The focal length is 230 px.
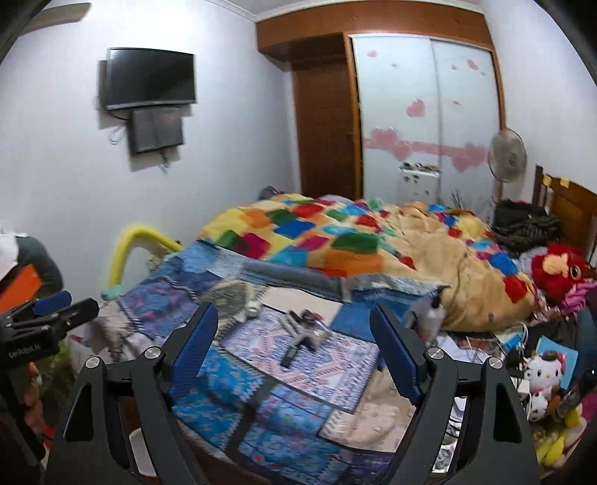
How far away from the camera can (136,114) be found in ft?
3.12

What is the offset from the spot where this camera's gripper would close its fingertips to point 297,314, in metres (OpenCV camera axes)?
(0.013, 0.129, 0.421)

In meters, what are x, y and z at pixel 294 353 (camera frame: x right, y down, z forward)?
(0.007, 0.220, 0.442)

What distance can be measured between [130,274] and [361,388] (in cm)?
140.7

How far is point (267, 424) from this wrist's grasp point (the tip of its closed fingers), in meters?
0.34

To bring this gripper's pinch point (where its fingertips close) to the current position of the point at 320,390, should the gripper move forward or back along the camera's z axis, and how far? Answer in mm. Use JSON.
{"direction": "forward", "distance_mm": 227}

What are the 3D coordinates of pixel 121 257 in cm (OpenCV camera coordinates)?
(-99.7, 6.3, 108.8)

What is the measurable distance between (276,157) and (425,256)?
2318 mm

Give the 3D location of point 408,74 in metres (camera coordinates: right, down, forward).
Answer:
(1.065, -1.579, 1.456)

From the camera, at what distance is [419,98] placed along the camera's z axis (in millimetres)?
1528

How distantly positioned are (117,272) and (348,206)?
1.39 metres

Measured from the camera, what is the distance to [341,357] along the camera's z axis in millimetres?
419

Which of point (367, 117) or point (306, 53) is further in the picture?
point (306, 53)

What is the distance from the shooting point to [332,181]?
2919 millimetres

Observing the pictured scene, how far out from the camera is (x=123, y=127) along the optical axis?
0.96m

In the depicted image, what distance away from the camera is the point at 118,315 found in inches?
19.98

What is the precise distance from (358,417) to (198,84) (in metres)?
2.08

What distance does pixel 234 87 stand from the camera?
1737mm

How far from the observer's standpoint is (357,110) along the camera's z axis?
182.1 cm

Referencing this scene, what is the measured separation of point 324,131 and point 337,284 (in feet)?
8.47

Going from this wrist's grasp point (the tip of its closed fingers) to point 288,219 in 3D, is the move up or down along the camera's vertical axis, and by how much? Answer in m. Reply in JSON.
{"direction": "up", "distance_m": 0.166}

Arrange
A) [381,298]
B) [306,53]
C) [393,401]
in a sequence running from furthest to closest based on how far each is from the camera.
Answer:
1. [306,53]
2. [381,298]
3. [393,401]

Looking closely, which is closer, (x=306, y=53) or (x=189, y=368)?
(x=189, y=368)

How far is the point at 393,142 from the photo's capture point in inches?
72.19

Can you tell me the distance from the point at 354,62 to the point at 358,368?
2368 millimetres

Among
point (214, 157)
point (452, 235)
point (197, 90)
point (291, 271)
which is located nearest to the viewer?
point (291, 271)
